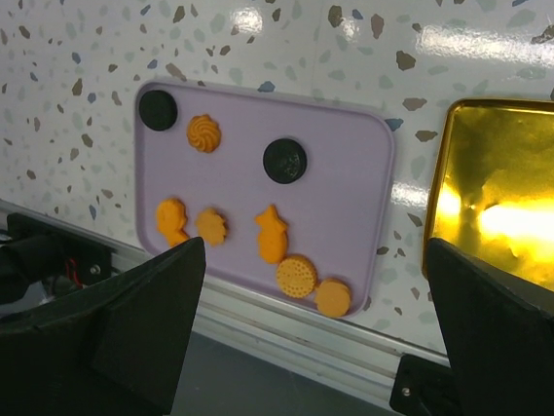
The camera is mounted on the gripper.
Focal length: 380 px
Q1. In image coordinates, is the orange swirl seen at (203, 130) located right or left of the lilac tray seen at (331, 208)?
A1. left

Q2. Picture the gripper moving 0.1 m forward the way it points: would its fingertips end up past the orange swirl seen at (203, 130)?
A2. No.

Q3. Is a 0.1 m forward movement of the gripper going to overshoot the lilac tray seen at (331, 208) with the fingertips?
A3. No.

